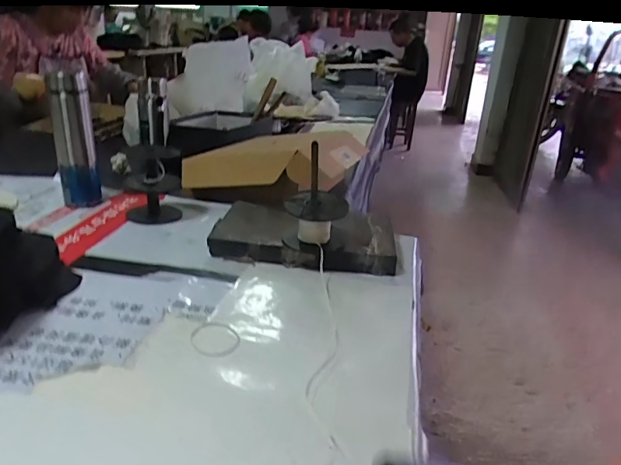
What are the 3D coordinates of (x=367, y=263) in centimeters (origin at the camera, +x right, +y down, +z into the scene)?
(9.2, 4.9, 78.4)

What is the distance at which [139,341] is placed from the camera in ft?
1.793

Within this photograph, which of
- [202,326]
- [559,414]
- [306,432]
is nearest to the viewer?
[306,432]

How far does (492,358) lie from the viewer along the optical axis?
2.000 metres

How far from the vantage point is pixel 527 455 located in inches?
61.06

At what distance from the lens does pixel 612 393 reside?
6.245ft

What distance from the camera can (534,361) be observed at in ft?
6.562

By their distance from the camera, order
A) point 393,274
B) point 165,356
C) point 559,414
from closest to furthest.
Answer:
point 165,356 → point 393,274 → point 559,414

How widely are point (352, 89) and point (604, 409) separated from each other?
1919 millimetres

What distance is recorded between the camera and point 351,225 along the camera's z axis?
898mm

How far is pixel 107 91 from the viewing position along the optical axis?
6.188 feet

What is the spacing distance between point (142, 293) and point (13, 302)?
0.479 ft

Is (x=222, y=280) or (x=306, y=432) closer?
(x=306, y=432)

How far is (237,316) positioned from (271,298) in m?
0.061

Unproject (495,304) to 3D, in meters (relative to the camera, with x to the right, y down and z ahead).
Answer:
(0.924, 0.360, 2.440)

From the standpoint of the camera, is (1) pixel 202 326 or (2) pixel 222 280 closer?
(1) pixel 202 326

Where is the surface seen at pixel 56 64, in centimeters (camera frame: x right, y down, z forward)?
(-82.4, -54.4, 158.3)

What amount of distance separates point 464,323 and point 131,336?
6.450 ft

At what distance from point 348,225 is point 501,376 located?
1334 millimetres

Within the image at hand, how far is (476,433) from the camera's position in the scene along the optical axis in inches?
63.46

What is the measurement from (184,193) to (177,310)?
1.371ft

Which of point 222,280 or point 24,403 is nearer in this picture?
point 24,403

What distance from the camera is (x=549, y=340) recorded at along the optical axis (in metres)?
2.163
